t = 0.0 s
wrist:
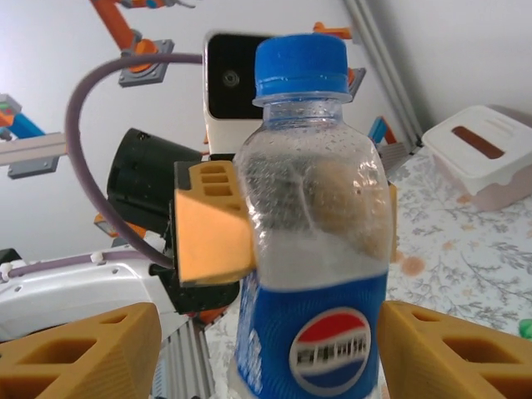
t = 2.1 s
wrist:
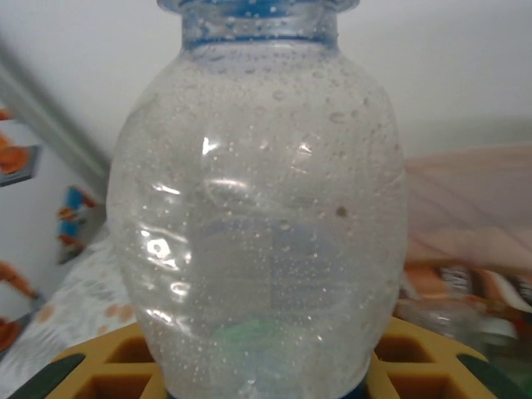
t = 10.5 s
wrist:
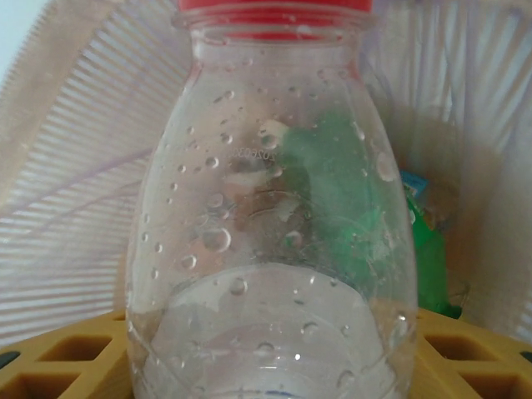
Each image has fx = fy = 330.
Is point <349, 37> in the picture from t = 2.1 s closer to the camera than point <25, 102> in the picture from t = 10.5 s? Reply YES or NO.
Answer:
NO
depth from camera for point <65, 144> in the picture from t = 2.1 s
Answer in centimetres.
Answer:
~79.8 cm
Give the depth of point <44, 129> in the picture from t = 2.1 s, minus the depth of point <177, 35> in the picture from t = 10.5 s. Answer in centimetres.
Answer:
56.9 cm
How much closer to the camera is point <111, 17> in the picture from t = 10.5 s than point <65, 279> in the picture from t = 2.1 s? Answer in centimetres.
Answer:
59.4 cm
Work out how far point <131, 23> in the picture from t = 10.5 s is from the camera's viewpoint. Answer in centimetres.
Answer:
~17.0 cm
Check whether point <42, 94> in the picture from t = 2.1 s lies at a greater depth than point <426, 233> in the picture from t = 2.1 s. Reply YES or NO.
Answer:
YES
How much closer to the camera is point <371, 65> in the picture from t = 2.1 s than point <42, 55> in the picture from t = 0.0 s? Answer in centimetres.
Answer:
13.8 cm
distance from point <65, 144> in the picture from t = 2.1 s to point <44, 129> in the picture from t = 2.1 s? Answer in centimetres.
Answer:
~5.9 cm
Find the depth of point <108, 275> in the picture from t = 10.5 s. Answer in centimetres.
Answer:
~22.9 cm
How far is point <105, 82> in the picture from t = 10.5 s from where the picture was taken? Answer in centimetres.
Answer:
~18.5 cm
